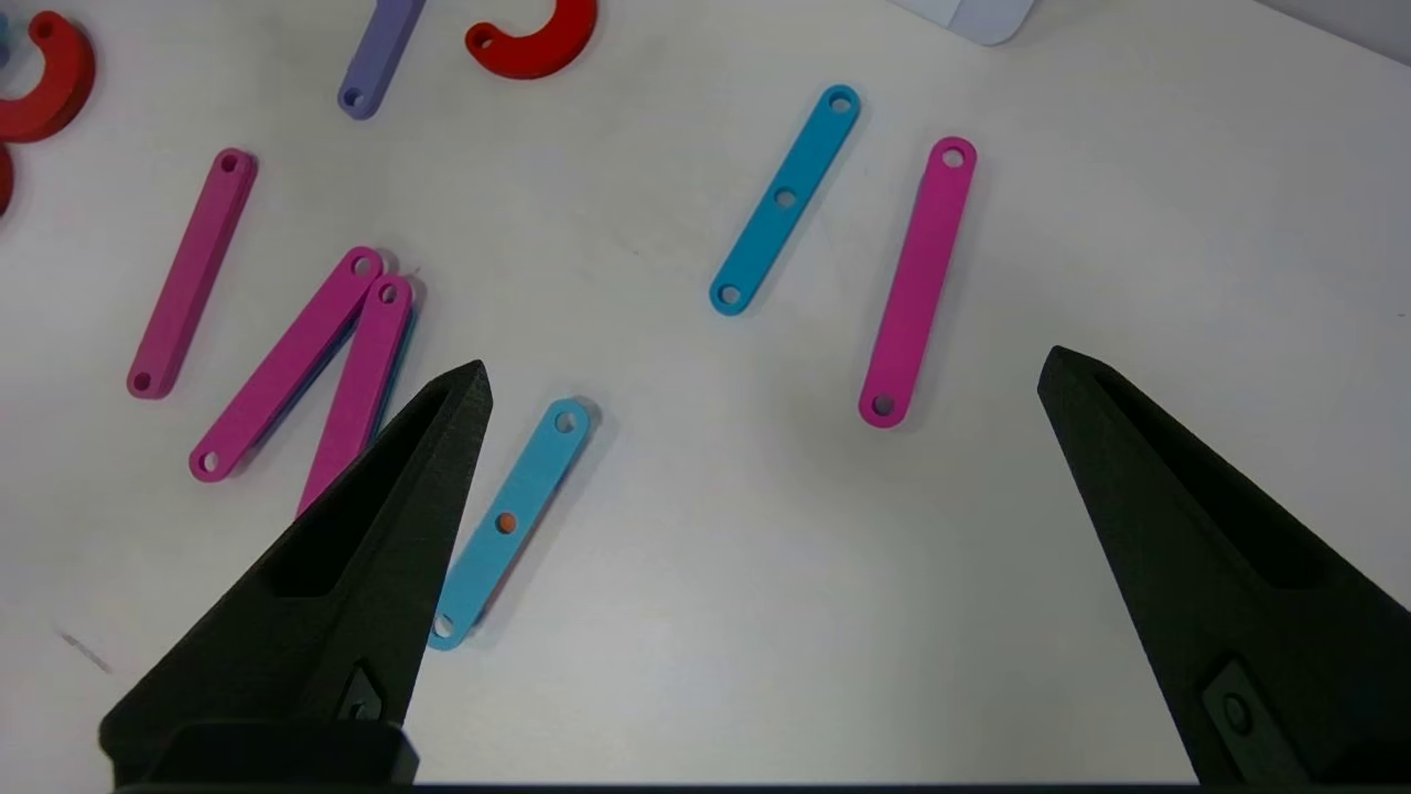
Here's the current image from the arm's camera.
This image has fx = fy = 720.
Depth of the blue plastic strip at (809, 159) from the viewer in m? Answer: 0.323 m
